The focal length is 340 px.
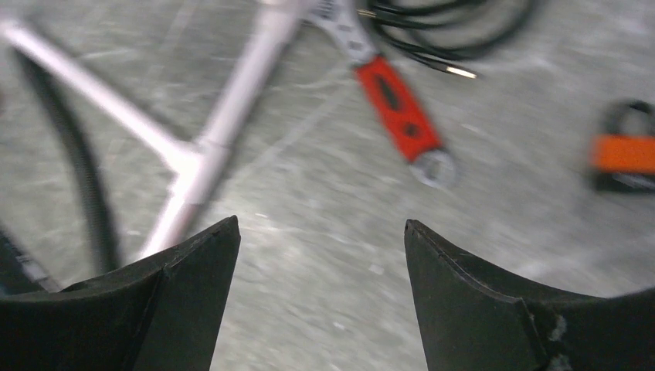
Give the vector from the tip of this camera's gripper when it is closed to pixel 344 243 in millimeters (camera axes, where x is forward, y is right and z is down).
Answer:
(175, 16, 39)

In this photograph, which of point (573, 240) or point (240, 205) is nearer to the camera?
point (573, 240)

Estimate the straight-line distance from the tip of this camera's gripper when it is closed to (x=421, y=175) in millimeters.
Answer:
170

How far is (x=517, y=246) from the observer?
0.925ft

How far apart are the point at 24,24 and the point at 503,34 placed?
0.567 metres

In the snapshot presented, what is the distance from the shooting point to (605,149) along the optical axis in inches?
9.90

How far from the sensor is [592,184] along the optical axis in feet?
0.871

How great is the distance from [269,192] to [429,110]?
17.7 cm

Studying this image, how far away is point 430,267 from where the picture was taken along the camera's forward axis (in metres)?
0.109

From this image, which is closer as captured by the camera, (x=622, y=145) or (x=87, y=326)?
(x=87, y=326)

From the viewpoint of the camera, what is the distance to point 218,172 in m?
0.357

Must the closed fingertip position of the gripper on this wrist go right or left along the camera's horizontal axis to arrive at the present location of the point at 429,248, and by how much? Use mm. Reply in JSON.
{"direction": "right", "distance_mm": 37}

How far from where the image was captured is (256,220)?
35.2 cm

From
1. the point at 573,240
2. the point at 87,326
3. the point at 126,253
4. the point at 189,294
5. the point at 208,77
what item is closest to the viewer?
the point at 87,326

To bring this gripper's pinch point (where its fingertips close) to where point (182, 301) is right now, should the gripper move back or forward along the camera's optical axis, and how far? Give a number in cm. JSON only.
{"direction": "back", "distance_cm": 5.5}

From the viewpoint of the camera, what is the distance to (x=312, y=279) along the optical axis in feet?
1.093

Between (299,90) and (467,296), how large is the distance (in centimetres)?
29.6

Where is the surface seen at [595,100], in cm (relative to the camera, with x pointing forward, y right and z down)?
(26.7, 21.1, -6.7)

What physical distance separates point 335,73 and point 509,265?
0.236 metres

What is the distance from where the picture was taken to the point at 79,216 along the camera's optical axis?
42.5 cm

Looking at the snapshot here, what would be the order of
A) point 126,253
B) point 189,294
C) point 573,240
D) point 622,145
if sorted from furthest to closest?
point 126,253, point 573,240, point 622,145, point 189,294

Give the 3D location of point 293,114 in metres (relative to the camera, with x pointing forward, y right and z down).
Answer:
(0.342, -0.041, -0.071)

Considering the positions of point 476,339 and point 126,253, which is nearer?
point 476,339

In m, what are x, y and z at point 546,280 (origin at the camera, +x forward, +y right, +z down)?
(0.275, 0.177, 0.080)

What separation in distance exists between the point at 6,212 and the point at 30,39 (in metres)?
0.239

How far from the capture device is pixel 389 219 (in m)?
0.312

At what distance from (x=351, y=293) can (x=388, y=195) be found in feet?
0.328
